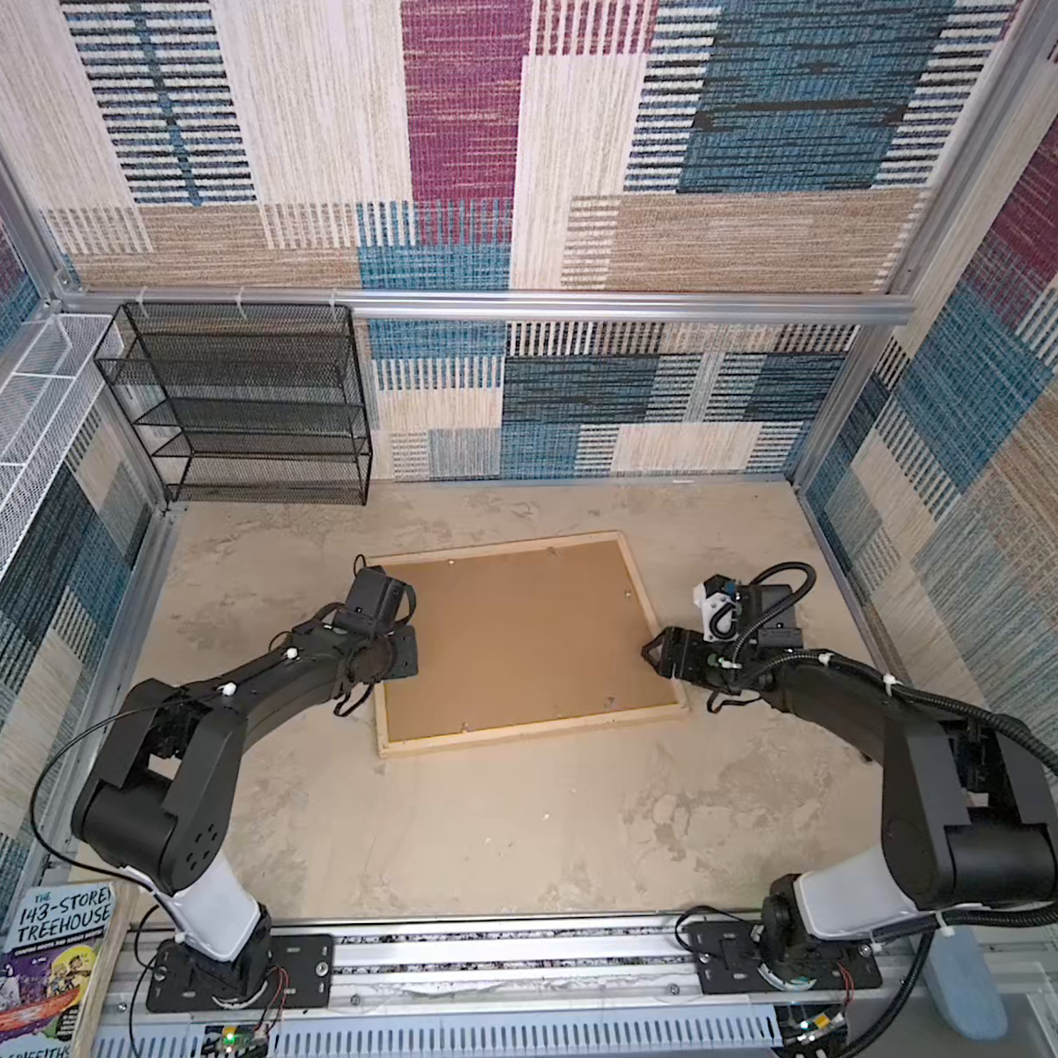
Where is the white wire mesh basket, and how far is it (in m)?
(46, 398), 0.873 m
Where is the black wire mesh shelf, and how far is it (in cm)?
(228, 402), 112.4 cm
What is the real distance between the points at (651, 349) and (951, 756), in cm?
76.7
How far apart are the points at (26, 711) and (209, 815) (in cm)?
55.6
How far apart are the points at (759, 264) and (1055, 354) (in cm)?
37.3
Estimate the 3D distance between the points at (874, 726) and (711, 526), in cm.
66.2
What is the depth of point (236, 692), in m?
0.534
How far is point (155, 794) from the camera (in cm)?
48.0
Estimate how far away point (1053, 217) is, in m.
0.735
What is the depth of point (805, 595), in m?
0.752
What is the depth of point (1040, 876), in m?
0.447
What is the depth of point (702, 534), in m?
1.156
